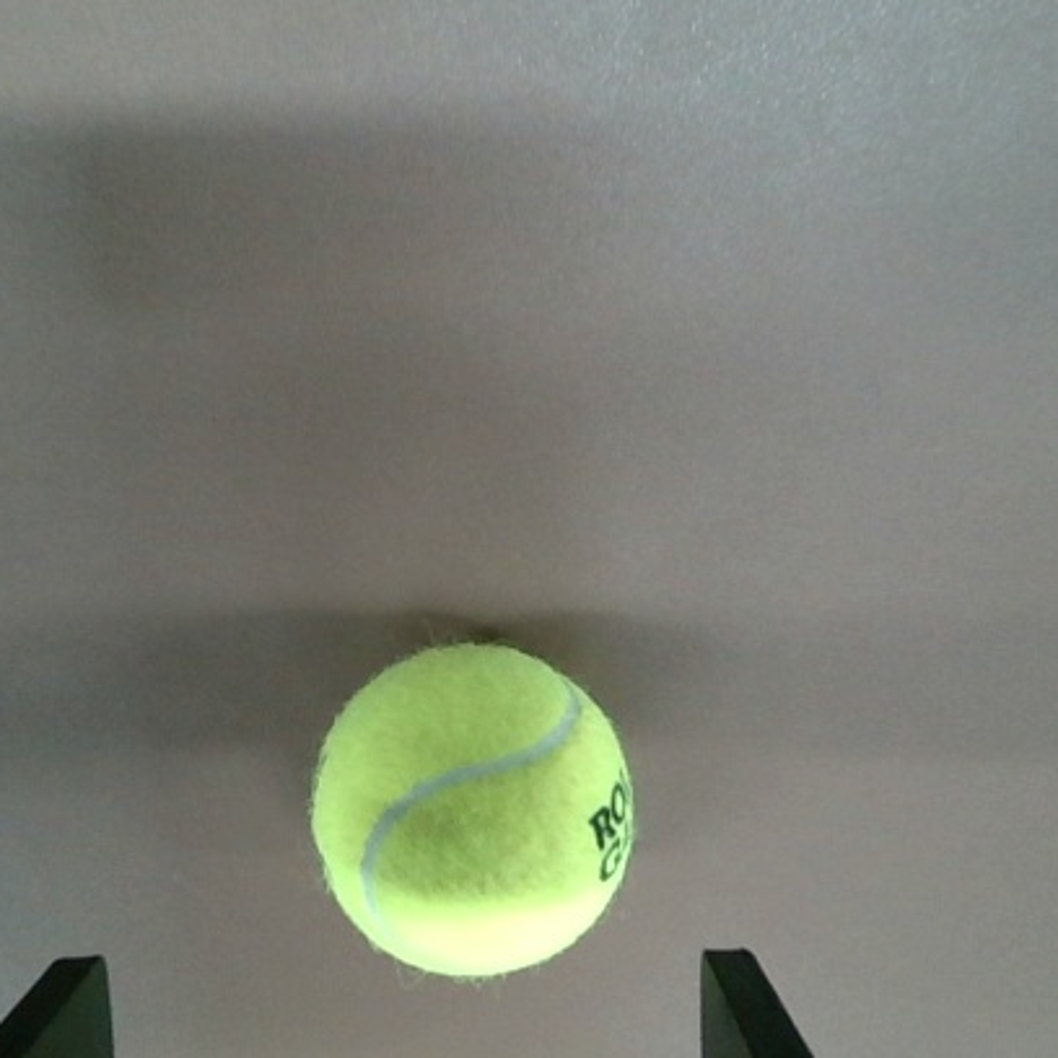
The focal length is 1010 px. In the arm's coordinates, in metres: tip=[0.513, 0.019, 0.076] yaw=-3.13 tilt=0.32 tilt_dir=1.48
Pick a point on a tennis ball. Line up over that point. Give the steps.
Tennis ball: pixel (470, 794)
Spot straight below the gripper: (417, 870)
Error right in the image ~ 0.010 m
Error up in the image ~ 0.012 m
Image right, in the arm's axes = (cos(yaw), sin(yaw)) = (cos(-3.13), sin(-3.13)) = (-1.000, -0.012)
Image up, in the arm's axes = (-sin(yaw), cos(yaw)) = (0.012, -1.000)
Move = error right * image right + error up * image up = 0.010 * (-1.000, -0.012) + 0.012 * (0.012, -1.000) = (-0.010, -0.012) m
New position = tip + move = (0.513, 0.019) + (-0.010, -0.012) = (0.503, 0.007) m
Length of the move = sqrt((-0.010)**2 + (-0.012)**2) = 0.016 m
Lined up before moving (within 0.02 m)? 0.016 < 0.02, so yes
